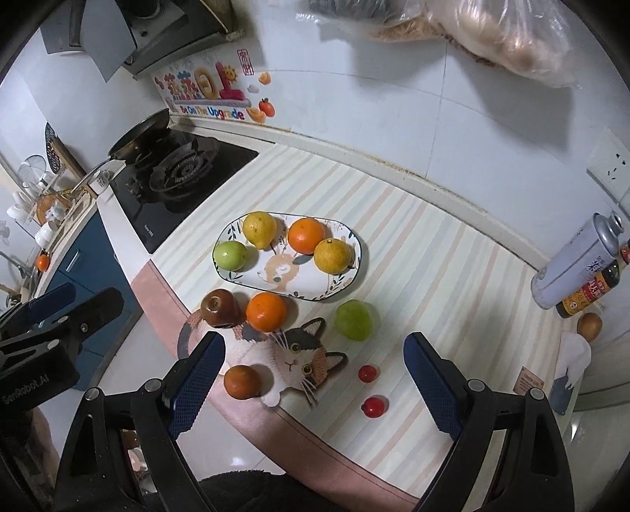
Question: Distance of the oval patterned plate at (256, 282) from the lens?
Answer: The distance from the camera to the oval patterned plate at (256, 282) is 413 mm.

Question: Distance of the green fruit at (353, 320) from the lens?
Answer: The distance from the camera to the green fruit at (353, 320) is 327 mm.

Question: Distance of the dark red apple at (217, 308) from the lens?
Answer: The distance from the camera to the dark red apple at (217, 308) is 356 mm.

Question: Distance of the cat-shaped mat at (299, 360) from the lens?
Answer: The distance from the camera to the cat-shaped mat at (299, 360) is 354 mm.

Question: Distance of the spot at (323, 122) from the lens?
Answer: The distance from the camera to the spot at (323, 122) is 486 mm.

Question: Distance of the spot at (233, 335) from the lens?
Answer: The distance from the camera to the spot at (233, 335) is 387 mm.

